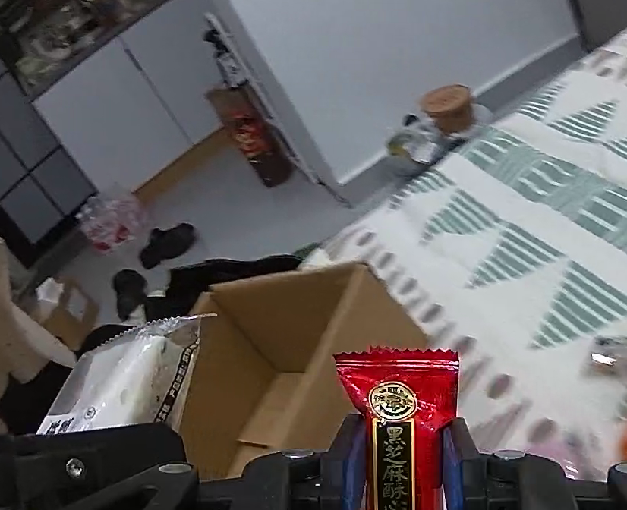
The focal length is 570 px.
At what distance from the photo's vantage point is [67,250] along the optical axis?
2.78m

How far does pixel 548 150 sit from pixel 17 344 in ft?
3.11

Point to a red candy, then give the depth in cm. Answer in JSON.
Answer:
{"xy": [396, 461], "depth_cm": 12.6}

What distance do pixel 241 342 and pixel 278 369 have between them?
4.0 cm

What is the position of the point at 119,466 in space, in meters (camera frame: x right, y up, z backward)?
(-0.048, -0.049, -0.124)

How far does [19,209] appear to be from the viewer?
2.89 m

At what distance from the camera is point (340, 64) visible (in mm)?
1412

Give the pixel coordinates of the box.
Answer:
(300,369)

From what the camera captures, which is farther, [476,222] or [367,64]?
[367,64]

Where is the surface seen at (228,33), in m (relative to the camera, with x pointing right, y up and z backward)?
(-0.250, 0.613, -1.491)

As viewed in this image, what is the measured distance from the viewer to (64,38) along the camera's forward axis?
2.37 meters

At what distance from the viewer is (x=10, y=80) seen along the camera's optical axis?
103.55 inches

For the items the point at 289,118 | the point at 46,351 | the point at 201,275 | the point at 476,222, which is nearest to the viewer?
the point at 476,222

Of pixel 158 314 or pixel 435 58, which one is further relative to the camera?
pixel 435 58

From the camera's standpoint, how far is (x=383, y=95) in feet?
4.85

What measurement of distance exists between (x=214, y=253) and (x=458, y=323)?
147.8 cm

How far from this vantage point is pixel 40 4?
2.46m

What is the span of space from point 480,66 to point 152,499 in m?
1.63

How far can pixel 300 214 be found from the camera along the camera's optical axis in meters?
1.69
